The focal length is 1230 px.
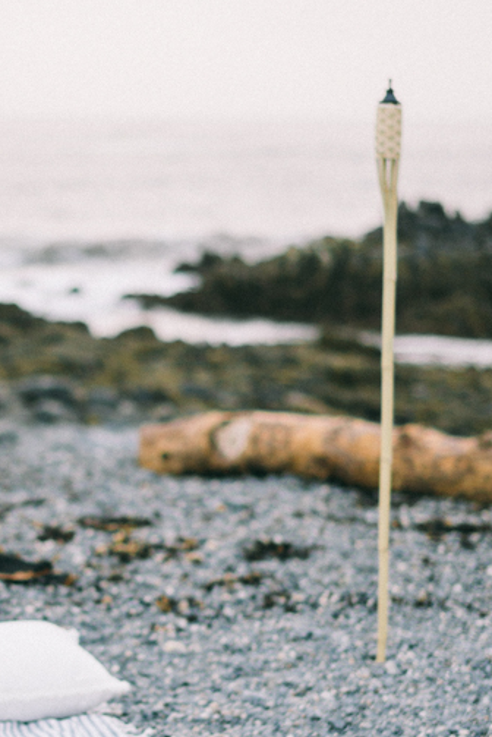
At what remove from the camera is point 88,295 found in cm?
2505

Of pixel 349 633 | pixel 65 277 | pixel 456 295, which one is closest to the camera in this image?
pixel 349 633

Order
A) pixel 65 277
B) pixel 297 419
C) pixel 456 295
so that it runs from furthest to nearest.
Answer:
pixel 65 277, pixel 456 295, pixel 297 419

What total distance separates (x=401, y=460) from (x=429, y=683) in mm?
4142

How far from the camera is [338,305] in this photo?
70.7 feet

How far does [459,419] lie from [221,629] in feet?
27.4

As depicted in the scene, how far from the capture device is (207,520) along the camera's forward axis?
9.01m

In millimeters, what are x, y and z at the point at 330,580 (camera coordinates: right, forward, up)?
(524, 7734, -1331)

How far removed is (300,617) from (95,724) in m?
2.08

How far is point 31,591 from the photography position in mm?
7280

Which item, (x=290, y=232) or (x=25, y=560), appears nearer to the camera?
(x=25, y=560)

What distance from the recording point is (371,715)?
5.55 m

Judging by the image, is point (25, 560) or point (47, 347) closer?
point (25, 560)

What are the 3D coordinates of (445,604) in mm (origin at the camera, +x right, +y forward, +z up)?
(1185, 7431, -1409)

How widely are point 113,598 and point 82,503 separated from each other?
225 centimetres

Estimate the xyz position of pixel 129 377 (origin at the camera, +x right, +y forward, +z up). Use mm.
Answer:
(-1550, 16331, -117)

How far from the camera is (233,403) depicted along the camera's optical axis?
15.1 meters

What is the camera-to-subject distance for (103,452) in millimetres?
11861

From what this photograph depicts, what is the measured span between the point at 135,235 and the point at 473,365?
1609 cm

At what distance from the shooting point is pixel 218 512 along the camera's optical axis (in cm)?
924

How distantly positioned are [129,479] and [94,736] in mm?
5315

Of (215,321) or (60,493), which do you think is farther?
(215,321)

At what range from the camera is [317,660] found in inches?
250
